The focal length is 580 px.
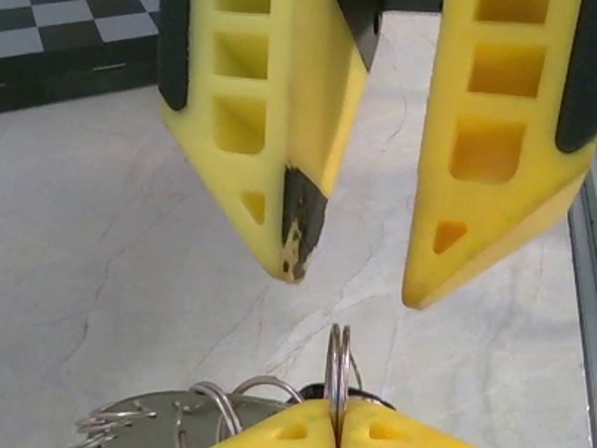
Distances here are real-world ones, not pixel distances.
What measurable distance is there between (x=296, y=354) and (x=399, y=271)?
3.04 inches

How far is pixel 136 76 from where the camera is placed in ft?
1.437

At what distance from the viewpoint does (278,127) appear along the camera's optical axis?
0.098 metres

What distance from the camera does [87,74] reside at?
42.2cm

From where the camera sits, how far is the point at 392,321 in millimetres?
287

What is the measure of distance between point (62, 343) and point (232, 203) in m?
0.207

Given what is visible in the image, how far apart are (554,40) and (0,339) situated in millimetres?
275

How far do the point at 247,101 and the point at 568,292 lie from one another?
0.260 metres

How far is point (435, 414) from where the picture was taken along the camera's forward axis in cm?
25.0

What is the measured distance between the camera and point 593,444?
0.240 metres

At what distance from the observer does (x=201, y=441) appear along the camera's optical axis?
0.198 meters

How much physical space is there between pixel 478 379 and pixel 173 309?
15.0 centimetres

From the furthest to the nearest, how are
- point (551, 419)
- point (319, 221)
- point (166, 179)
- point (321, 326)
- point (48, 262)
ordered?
point (166, 179), point (48, 262), point (321, 326), point (551, 419), point (319, 221)

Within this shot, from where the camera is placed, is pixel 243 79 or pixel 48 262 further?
pixel 48 262

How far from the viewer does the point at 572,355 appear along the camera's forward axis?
273 mm

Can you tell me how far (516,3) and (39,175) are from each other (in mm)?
339

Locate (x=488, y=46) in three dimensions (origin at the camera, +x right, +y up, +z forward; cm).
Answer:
(2.9, 2.7, 8.5)

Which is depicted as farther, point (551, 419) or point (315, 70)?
point (551, 419)

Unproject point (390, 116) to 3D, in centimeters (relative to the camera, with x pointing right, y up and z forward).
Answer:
(6.9, 8.0, 42.8)

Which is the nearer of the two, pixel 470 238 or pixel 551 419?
pixel 470 238

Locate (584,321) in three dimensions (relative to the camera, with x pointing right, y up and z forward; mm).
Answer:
(147, -50, 289)

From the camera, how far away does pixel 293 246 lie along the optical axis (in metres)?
0.107

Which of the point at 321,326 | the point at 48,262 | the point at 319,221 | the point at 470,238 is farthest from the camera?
the point at 48,262
